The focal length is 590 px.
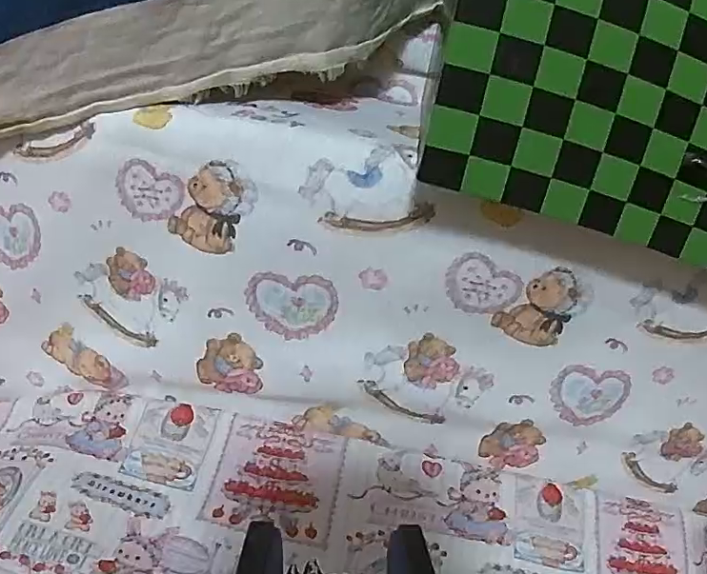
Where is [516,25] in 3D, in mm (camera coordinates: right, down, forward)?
(46, -77, 152)

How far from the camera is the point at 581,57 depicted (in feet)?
0.502

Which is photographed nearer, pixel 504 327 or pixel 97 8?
pixel 97 8

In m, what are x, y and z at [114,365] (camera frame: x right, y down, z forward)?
(-0.113, 0.035, 0.260)

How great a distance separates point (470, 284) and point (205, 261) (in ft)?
0.339

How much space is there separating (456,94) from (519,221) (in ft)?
0.193

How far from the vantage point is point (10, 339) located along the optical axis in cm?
25.9

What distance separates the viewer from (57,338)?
0.258 meters

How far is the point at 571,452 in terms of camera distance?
0.830ft

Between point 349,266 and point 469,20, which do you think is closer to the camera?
point 469,20

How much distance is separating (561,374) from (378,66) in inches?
6.73

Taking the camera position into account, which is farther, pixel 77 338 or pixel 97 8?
pixel 77 338

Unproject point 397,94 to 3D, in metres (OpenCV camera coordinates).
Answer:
(0.023, -0.100, 0.291)

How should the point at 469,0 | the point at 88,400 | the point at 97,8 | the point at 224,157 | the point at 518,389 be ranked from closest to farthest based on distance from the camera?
the point at 469,0 → the point at 97,8 → the point at 224,157 → the point at 518,389 → the point at 88,400

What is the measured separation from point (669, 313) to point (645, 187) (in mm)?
69

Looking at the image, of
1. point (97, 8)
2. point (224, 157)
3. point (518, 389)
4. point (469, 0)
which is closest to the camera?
point (469, 0)

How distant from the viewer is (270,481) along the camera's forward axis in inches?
9.31

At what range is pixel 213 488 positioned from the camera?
0.757 feet

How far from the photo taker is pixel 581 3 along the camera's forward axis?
0.145 metres

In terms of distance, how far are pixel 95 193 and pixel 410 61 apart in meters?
0.167

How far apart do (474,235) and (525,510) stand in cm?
12.6

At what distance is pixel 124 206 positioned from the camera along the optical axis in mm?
221

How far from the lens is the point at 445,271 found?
0.715 feet
